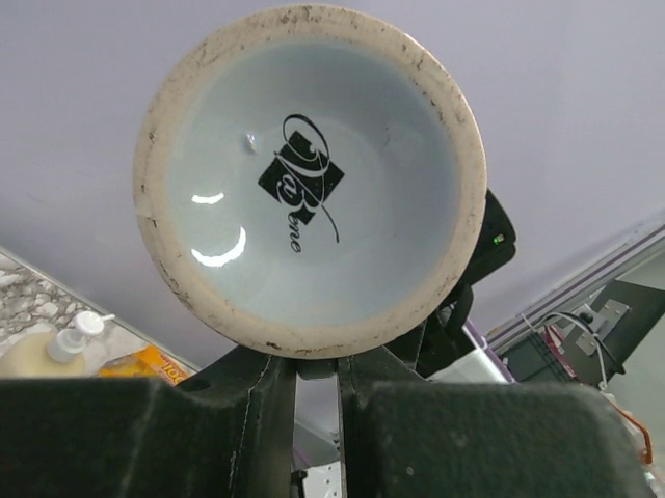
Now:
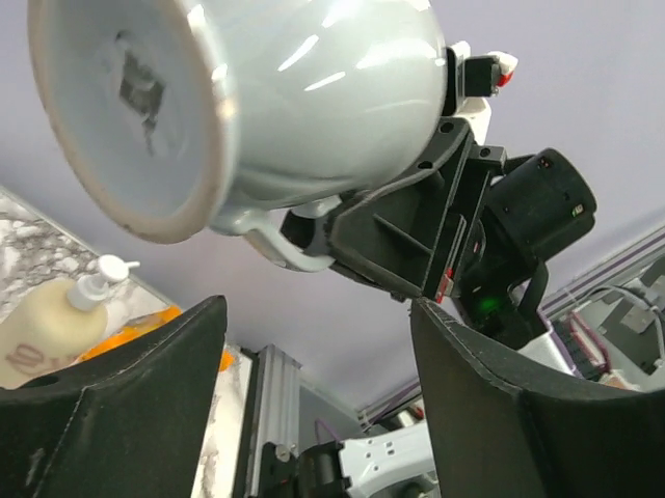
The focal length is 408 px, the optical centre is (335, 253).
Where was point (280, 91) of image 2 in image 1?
moved
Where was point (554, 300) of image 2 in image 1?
[513, 325]
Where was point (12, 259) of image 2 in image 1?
out of view
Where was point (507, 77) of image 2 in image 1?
hidden
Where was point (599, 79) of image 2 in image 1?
[536, 129]
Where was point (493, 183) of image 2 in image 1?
hidden
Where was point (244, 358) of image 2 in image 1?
hidden
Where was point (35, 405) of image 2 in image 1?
on the gripper
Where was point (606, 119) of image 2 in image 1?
[546, 164]
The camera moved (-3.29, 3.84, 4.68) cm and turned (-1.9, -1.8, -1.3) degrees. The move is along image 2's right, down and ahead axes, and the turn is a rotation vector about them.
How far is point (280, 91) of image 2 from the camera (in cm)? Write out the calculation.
In image 1: it moved, so can't triangulate
Depth ≈ 9.1 cm
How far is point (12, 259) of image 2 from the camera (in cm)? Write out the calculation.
In image 1: out of view, so can't triangulate
Depth ≈ 51.3 cm
